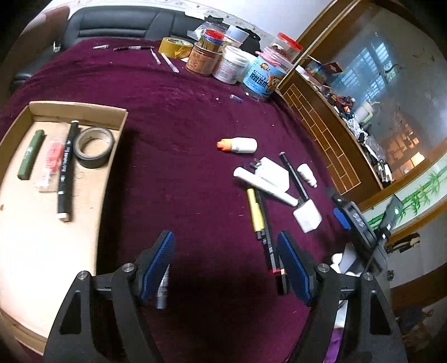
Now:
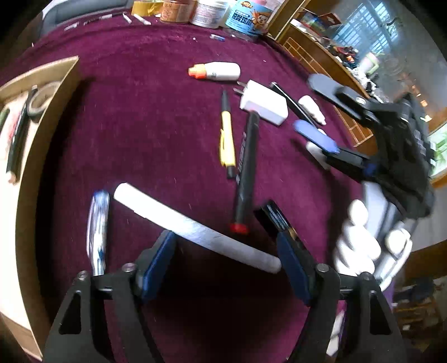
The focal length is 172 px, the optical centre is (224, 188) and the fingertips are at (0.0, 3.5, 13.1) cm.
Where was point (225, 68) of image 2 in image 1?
[246, 143]
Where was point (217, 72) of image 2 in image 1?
[240, 147]
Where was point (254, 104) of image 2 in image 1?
[265, 180]
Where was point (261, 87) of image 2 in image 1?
[272, 163]
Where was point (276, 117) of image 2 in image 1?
[280, 189]
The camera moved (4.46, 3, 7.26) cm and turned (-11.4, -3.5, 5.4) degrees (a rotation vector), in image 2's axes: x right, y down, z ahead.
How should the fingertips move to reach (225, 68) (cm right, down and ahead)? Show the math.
In image 1: (246, 143)
Lens distortion: too large to triangulate
Estimated depth: about 19.9 cm
Right of the camera: about 0.2 cm
Down from the camera: about -16.9 cm
Offset = (right, down, depth) - fingertips = (0.2, -16.9, 19.9) - (0.0, 3.5, 13.1) = (0.2, -20.4, 6.8) cm
Between the fingers? no
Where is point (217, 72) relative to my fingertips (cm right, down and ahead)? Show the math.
In image 1: (240, 147)
Lens distortion: too large to triangulate
Estimated depth: about 19.8 cm
Right of the camera: about -0.9 cm
Down from the camera: about -16.0 cm
Offset = (right, down, depth) - fingertips = (-0.9, -16.0, 19.8) - (0.0, 3.5, 13.1) = (-0.9, -19.5, 6.7) cm
Between the fingers? no
